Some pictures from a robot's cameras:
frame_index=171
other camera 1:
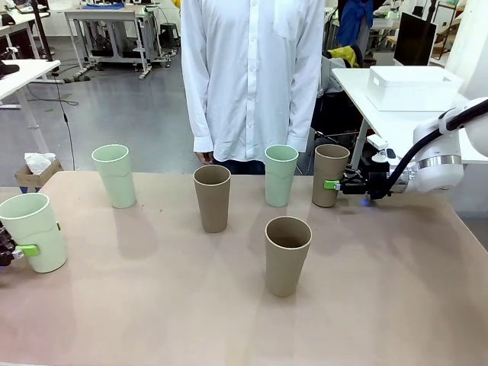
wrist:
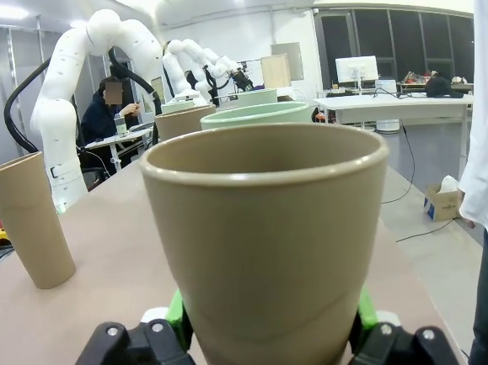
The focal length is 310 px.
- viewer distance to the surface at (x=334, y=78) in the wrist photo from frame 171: 5.8 meters
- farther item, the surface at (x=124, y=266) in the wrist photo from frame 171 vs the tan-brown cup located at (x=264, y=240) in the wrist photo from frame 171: the surface at (x=124, y=266) in the wrist photo from frame 171
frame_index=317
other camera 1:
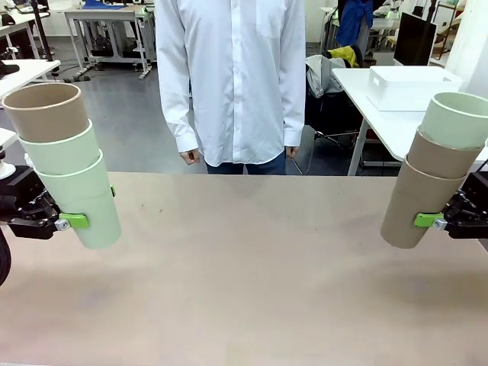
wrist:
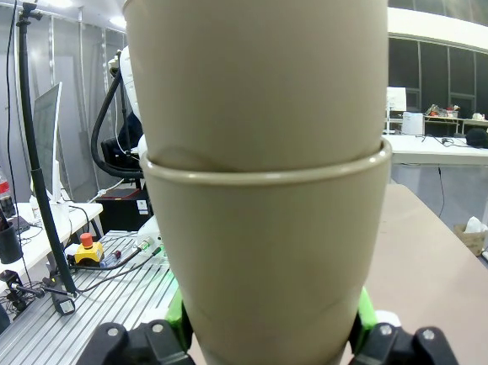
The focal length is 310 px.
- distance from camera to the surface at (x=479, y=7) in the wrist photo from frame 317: 4.3 meters
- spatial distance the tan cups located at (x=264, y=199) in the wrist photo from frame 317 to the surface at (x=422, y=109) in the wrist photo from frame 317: 7.1 meters
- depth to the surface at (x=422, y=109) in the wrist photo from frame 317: 5.7 meters
